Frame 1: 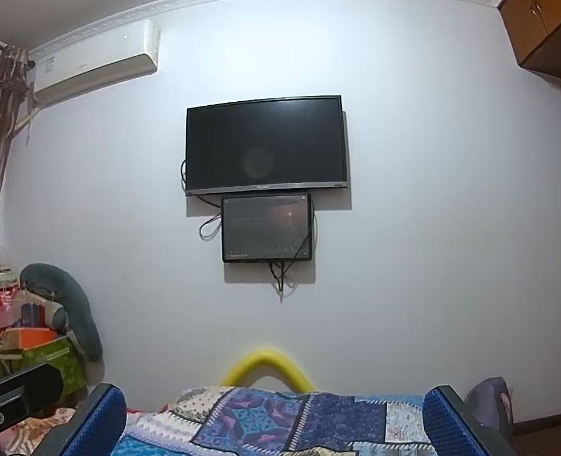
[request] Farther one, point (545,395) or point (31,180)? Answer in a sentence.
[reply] From the camera's viewpoint, the farther of point (545,395) and point (31,180) is point (31,180).
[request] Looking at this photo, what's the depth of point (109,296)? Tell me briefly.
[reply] The scene depth at point (109,296) is 1.66 m.
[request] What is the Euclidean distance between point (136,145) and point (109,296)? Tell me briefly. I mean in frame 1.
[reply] Going straight from point (136,145) to point (109,296) covers 0.80 m.
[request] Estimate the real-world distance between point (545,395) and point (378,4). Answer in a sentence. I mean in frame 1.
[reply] Point (378,4) lies at a distance from point (545,395) of about 2.29 m.
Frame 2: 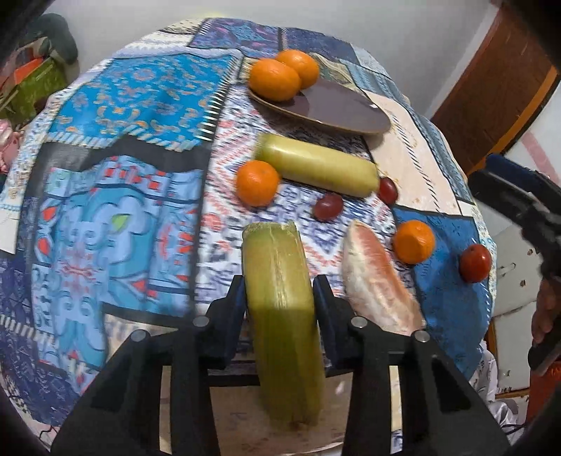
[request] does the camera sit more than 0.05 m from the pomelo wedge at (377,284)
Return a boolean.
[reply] True
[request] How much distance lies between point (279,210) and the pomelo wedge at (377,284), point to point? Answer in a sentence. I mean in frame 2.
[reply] The pomelo wedge at (377,284) lies at a distance from point (279,210) of about 0.09 m.
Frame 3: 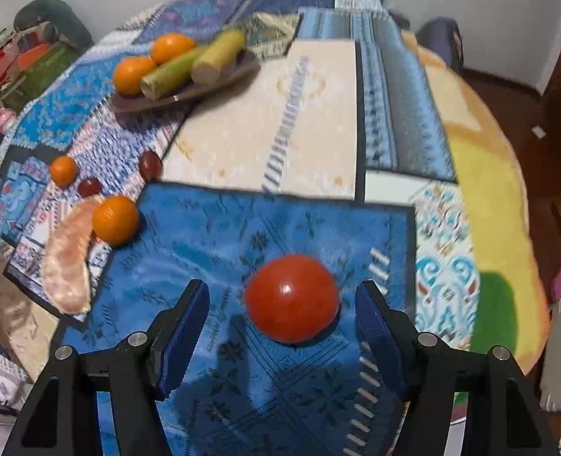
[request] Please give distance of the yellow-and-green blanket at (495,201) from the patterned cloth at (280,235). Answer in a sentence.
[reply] The real-world distance between the yellow-and-green blanket at (495,201) and the patterned cloth at (280,235) is approximately 0.19 m.
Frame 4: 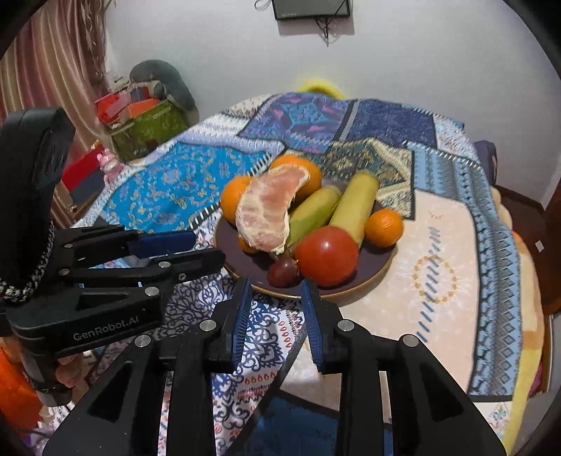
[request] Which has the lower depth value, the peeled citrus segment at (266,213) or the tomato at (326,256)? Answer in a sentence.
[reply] Weighing the peeled citrus segment at (266,213) against the tomato at (326,256) for camera distance, the nearer is the tomato.
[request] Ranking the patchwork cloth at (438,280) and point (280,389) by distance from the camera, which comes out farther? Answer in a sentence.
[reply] Seen from the camera, of the patchwork cloth at (438,280) and point (280,389) the further one is the patchwork cloth at (438,280).
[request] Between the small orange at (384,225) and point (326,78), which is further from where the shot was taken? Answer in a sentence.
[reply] Between point (326,78) and the small orange at (384,225), the more distant from the lens is point (326,78).
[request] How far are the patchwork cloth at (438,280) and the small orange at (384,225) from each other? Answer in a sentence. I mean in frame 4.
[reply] Between the patchwork cloth at (438,280) and the small orange at (384,225), the distance is 0.09 m.
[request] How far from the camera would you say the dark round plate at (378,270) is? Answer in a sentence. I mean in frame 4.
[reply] The range from the camera to the dark round plate at (378,270) is 0.17 m.
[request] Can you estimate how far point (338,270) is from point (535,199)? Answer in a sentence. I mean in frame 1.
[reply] In the real scene, point (535,199) and point (338,270) are separated by 1.10 m, point to point.
